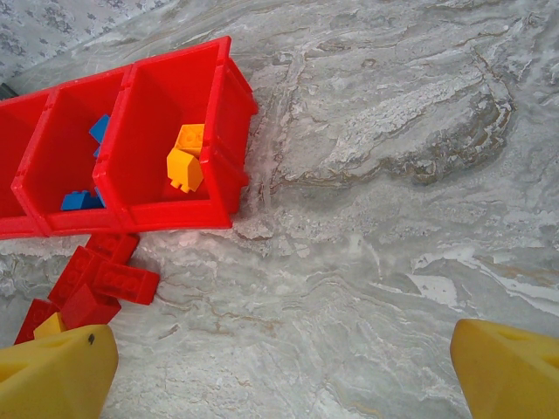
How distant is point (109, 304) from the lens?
1.113ft

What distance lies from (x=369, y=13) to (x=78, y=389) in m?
0.425

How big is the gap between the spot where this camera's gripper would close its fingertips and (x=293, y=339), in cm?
19.6

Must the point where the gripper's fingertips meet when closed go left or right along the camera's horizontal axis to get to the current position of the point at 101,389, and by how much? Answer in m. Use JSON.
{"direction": "left", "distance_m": 0.047}

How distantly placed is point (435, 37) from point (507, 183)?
0.553ft

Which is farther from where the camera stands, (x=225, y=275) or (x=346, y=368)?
(x=225, y=275)

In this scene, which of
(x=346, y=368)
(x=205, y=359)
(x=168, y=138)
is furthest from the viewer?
(x=168, y=138)

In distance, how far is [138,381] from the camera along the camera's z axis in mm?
313

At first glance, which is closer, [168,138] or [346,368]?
[346,368]

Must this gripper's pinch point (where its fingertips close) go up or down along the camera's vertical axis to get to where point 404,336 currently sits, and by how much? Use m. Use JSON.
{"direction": "down", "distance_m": 0.057}

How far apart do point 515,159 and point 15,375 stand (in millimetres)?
318

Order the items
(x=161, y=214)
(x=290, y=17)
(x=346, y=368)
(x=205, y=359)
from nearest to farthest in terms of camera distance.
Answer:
(x=346, y=368)
(x=205, y=359)
(x=161, y=214)
(x=290, y=17)

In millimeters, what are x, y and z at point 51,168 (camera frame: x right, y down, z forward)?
(-265, -48, 389)

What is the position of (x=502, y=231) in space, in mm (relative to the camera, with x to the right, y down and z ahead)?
(164, 16, 250)

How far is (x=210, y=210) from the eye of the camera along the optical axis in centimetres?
30.1

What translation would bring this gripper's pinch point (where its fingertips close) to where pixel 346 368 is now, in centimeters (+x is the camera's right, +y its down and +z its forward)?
(4.8, 8.4, 16.0)

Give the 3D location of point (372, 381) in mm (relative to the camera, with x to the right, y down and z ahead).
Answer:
(66, 124, 244)

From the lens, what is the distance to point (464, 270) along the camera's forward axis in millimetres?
250

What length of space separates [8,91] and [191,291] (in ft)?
1.657

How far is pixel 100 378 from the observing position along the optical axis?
87mm

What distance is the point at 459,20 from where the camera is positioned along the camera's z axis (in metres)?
0.332

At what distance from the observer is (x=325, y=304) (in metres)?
0.277

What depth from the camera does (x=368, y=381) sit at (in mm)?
245

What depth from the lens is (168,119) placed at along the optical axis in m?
0.400

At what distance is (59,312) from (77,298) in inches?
1.06

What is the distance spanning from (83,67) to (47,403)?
2.094 ft

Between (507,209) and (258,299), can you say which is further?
(258,299)
